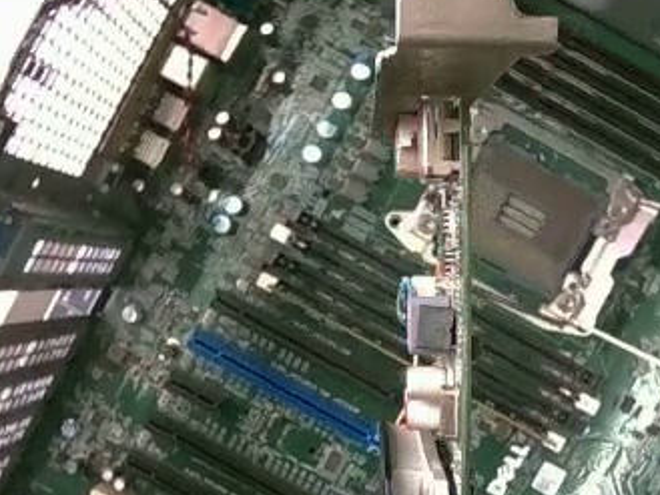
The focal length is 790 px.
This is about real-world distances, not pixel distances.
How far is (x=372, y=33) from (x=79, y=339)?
18.6 centimetres

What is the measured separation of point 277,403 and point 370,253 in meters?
0.08

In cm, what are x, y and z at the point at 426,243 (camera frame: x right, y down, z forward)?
(4.2, -0.2, 34.3)

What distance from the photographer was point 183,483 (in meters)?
0.34

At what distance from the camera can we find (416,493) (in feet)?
0.46

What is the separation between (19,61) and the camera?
8.39 inches

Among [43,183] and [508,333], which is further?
[508,333]

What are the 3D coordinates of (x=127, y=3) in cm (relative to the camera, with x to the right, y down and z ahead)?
(-7.0, -8.5, 28.4)

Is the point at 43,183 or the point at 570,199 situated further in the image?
the point at 570,199

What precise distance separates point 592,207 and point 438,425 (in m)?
0.22

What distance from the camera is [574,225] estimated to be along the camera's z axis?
0.34m

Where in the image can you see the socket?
[532, 221]

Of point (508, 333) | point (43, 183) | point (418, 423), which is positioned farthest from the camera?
point (508, 333)

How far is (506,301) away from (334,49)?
0.439 feet

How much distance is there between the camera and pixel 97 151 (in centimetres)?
31.9

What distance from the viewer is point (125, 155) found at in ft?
1.11

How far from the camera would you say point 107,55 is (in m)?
0.29

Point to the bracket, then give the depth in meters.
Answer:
(442,31), 0.113 meters

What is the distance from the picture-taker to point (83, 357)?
35.6cm
